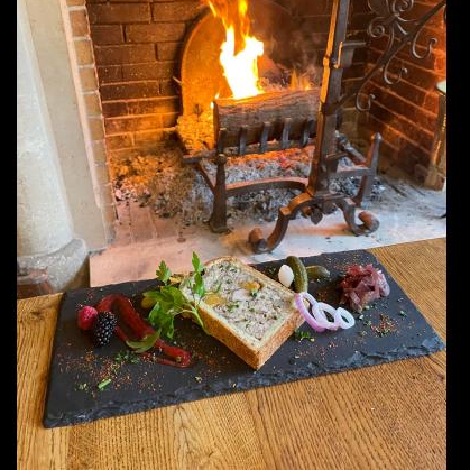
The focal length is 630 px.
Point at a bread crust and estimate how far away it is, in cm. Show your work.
Location: (241, 338)
Opposite edges: (220, 257), (267, 359)
Span in pixels = √((267 - 220)² + (359 - 257)²) = 112 px
True span ≈ 8.5 cm
Distance = focal length × true span / span in pixels = 630 × 8.5 / 112 = 47.8 cm
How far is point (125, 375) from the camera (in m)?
0.46
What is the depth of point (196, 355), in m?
0.47
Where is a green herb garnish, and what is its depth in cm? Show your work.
Location: (175, 298)
Opposite edges: (147, 348), (199, 257)
Span in pixels = √((199 - 147)² + (348 - 257)²) = 105 px
True span ≈ 8.3 cm
Distance = focal length × true span / span in pixels = 630 × 8.3 / 105 = 49.8 cm
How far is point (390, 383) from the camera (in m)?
0.46
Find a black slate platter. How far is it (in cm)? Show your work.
Location: (215, 358)
Opposite edges: (51, 378), (424, 321)
Span in pixels = √((424 - 51)² + (378 - 321)²) = 377 px
True span ≈ 28.4 cm
Distance = focal length × true span / span in pixels = 630 × 28.4 / 377 = 47.5 cm
